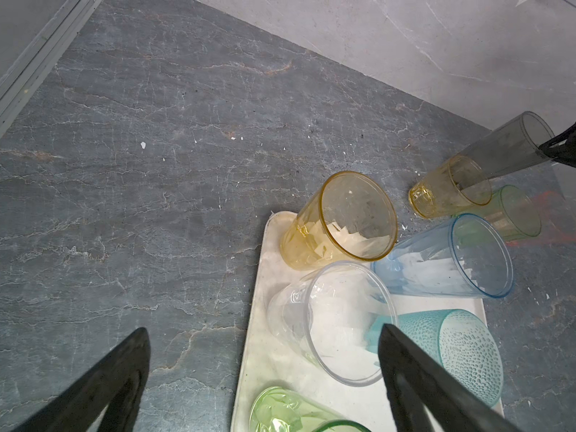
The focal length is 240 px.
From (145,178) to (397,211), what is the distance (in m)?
0.412

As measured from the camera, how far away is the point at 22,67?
13.01 inches

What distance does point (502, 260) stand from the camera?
29.2 cm

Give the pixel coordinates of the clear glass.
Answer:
(332,317)

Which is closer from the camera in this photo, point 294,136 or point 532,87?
point 294,136

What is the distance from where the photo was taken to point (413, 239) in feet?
1.061

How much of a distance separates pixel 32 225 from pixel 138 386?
0.285 metres

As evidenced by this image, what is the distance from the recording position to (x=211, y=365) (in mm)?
270

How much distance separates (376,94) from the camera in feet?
1.782

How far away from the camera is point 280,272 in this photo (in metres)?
0.332

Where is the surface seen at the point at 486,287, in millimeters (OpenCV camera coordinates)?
(206, 70, 278)

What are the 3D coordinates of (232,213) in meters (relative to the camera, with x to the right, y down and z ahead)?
(-0.080, -0.004, 0.336)

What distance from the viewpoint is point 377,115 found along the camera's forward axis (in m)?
0.522

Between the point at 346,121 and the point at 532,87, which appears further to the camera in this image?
the point at 532,87

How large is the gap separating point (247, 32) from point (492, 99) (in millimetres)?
591

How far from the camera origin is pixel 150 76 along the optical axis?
14.07 inches

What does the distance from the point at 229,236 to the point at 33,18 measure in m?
0.462
